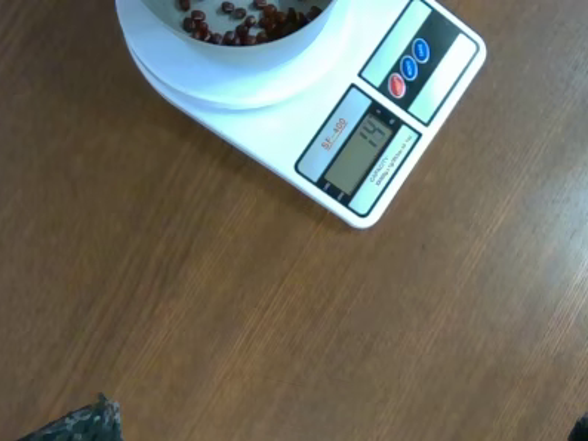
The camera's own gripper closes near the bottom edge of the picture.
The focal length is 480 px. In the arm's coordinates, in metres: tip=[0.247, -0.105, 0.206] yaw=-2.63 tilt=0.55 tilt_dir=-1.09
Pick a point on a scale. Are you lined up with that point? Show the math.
Scale: pixel (329, 101)
Going straight down, the gripper lands at: (343, 350)
Gap right in the image ≈ -0.010 m
Gap up in the image ≈ 0.157 m
Image right, in the arm's axes = (cos(yaw), sin(yaw)) = (cos(-2.63), sin(-2.63)) = (-0.872, -0.490)
Image up, in the arm's axes = (-sin(yaw), cos(yaw)) = (0.490, -0.872)
Move = gap right * image right + gap up * image up = -0.010 * (-0.872, -0.490) + 0.157 * (0.490, -0.872) = (0.086, -0.132) m
Goal = tip + move = (0.247, -0.105) + (0.086, -0.132) = (0.333, -0.237) m
Length of the move = sqrt(0.086^2 + (-0.132)^2) = 0.158 m
Lined up (within 0.02 m)? 0.158 >= 0.02, so no
